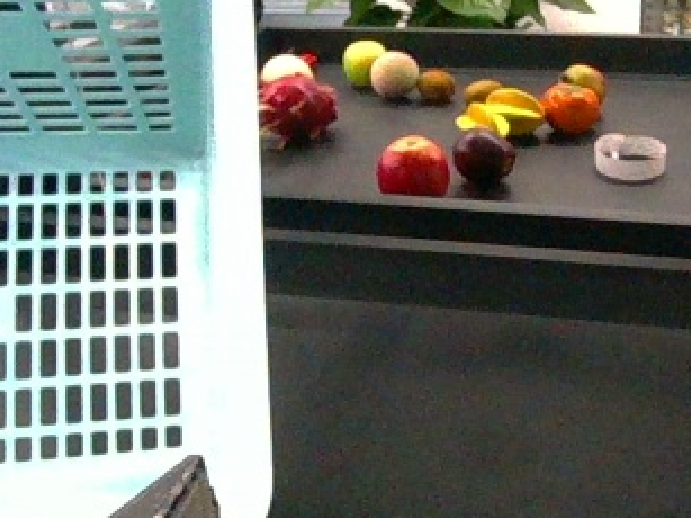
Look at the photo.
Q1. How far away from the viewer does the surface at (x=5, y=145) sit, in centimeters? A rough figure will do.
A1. It's roughly 51 cm from the lens.

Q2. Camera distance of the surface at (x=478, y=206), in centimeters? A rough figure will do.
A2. About 95 cm.

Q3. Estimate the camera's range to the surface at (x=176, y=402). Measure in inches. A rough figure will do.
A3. The camera is 21 in from the surface at (x=176, y=402).

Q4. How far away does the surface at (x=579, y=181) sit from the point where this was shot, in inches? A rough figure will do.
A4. Roughly 45 in.

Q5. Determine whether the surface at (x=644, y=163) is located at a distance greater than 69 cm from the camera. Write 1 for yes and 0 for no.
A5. 1

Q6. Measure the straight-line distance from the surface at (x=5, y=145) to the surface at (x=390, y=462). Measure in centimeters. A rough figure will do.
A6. Looks like 39 cm.

